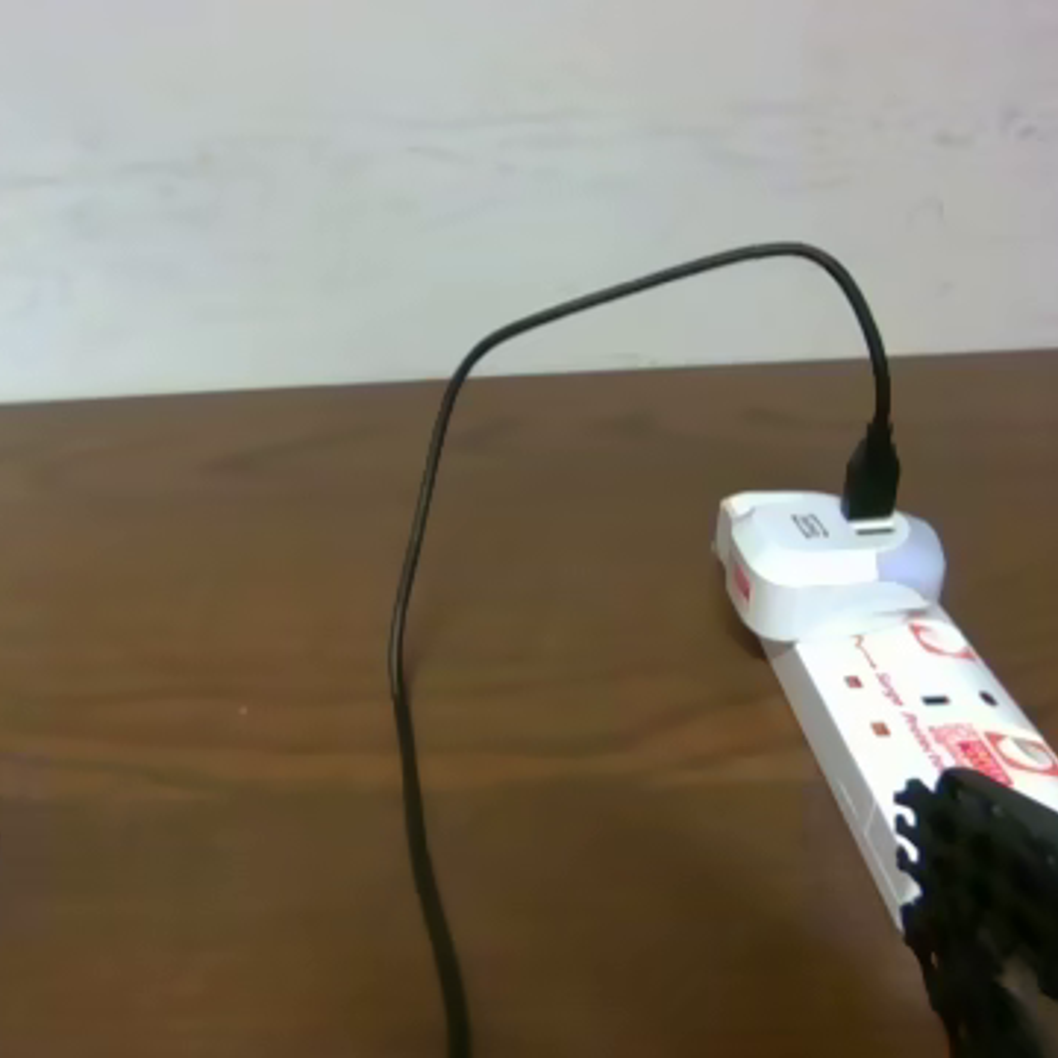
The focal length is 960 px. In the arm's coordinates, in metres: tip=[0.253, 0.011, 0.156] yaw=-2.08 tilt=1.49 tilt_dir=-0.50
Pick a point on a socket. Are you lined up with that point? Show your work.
Socket: pixel (897, 662)
Going straight down, the gripper lands: below the picture
Error right in the picture ≈ 0.149 m
Error up in the picture ≈ 0.192 m
Picture right, in the arm's axes = (cos(yaw), sin(yaw)) = (cos(-2.08), sin(-2.08)) = (-0.487, -0.873)
Picture up, in the arm's axes = (-sin(yaw), cos(yaw)) = (0.873, -0.487)
Move = error right · picture right + error up · picture up = 0.149 · (-0.487, -0.873) + 0.192 · (0.873, -0.487) = (0.095, -0.224) m
Target = tip + move = (0.253, 0.011) + (0.095, -0.224) = (0.348, -0.213) m
Length of the move = √(0.095² + (-0.224)²) = 0.243 m
Lined up (within 0.02 m)? 0.243 ≥ 0.02, so no
